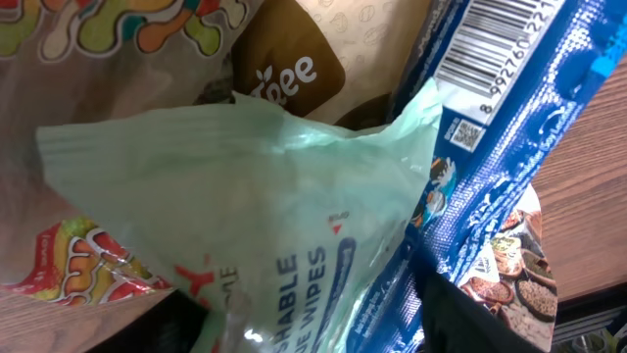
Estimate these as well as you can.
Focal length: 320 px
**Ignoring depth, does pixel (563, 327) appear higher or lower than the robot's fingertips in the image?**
lower

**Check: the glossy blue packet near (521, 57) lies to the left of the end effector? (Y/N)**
N

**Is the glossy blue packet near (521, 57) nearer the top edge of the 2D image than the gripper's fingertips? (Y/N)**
Y

